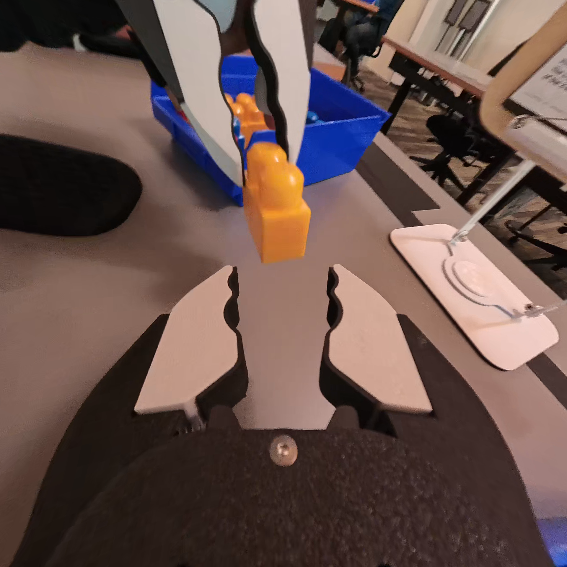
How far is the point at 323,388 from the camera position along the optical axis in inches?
3.04

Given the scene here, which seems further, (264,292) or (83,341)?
(264,292)

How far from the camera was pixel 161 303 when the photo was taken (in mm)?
219

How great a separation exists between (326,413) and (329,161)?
0.35 m

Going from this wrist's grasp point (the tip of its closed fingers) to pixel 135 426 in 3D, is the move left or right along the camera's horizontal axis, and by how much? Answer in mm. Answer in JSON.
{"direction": "left", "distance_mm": 35}

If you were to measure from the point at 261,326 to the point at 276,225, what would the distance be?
11.6cm

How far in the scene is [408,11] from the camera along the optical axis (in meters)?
3.78

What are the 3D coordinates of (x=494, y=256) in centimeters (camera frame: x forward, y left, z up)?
(40.7, -36.2, 4.6)

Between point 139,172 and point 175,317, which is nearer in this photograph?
point 175,317

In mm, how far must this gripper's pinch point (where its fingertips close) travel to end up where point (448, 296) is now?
278

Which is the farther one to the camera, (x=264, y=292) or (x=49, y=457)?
(x=264, y=292)

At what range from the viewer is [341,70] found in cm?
68.4

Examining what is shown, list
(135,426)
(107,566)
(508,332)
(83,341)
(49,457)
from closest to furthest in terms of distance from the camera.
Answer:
(107,566), (135,426), (49,457), (83,341), (508,332)

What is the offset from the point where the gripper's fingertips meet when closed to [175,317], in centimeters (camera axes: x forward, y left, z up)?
(-5.4, 4.1, -2.2)

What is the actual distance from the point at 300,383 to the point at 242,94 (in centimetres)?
44.0

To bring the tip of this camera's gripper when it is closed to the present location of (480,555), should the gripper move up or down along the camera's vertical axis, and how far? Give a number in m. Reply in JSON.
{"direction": "down", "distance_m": 0.052}

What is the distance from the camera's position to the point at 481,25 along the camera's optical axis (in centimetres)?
346.4

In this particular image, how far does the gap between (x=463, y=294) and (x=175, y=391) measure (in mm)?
371

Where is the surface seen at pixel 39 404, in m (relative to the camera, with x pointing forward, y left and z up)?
(0.159, 0.163, -0.081)

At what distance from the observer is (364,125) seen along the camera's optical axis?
0.35 meters

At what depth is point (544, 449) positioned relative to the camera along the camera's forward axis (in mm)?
228

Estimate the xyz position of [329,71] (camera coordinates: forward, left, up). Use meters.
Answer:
(0.674, -0.129, 0.600)

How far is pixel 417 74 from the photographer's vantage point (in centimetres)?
162.7

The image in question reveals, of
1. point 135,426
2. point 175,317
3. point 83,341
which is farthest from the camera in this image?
point 83,341

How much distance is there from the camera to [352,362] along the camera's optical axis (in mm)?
73

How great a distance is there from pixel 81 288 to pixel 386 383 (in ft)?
0.82

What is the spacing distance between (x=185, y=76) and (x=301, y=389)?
0.740 ft
